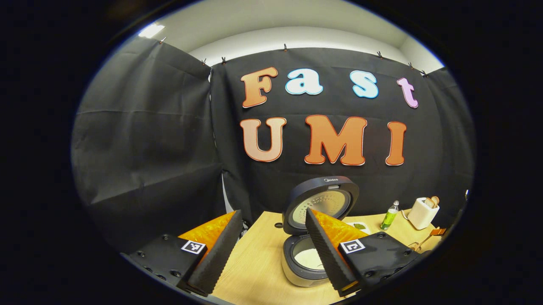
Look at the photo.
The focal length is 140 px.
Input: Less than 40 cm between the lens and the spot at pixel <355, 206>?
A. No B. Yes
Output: A
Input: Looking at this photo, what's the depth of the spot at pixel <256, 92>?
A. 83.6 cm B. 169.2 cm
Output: A
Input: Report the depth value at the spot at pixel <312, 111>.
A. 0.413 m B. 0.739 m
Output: B
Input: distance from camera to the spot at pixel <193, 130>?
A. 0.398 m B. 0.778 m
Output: B
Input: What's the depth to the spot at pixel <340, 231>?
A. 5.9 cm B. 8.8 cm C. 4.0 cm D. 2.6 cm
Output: B
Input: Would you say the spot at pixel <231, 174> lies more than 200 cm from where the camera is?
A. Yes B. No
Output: B
